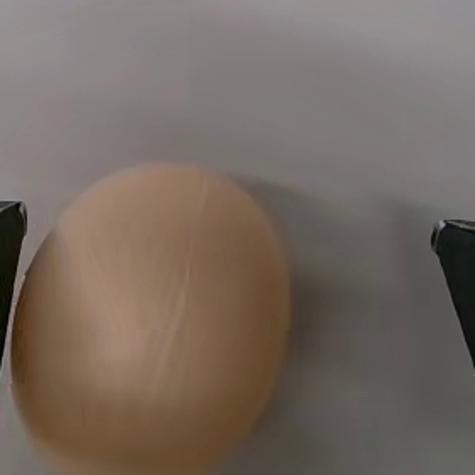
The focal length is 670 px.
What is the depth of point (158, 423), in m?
0.084
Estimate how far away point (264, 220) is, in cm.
9.4
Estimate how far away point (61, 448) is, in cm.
8.2
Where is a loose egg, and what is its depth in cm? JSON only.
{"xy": [152, 316], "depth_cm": 8.8}
